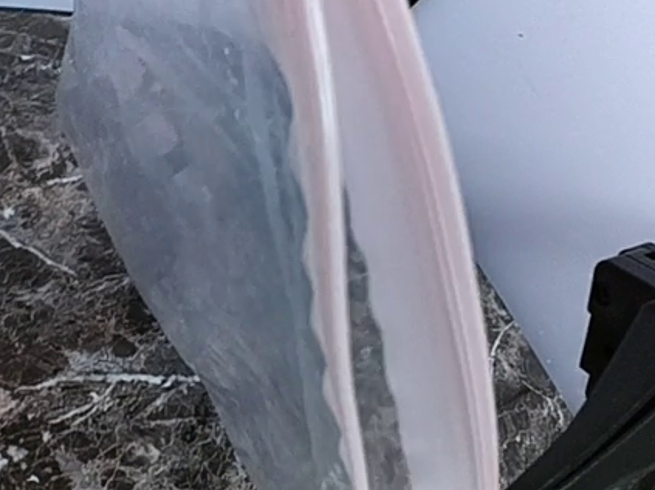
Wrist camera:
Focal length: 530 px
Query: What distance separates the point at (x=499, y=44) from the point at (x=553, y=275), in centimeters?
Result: Close to 34.3 centimeters.
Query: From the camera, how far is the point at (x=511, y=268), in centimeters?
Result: Close to 73.7 centimeters.
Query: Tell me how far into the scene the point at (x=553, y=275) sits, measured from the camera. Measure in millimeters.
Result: Its depth is about 701 millimeters.
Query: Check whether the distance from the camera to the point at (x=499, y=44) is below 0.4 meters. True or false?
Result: false
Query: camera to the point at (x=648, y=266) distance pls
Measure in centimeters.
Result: 13.1 centimeters.
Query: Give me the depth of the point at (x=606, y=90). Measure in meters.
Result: Approximately 0.621 meters.
